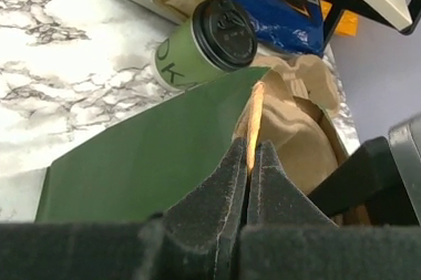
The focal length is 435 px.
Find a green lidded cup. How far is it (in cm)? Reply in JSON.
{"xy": [205, 43], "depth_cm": 46.2}
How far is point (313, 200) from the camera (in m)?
0.23
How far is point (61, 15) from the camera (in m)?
0.47
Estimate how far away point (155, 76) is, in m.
0.54
